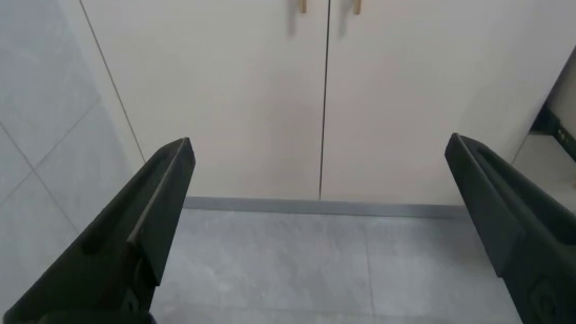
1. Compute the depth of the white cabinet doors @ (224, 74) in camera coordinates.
about 653 millimeters
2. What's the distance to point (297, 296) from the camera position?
about 829 millimeters
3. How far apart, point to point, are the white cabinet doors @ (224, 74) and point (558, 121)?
about 633 millimeters
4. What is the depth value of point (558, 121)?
about 616 millimeters
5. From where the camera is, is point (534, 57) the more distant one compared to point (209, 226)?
no
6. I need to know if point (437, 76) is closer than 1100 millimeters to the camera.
yes
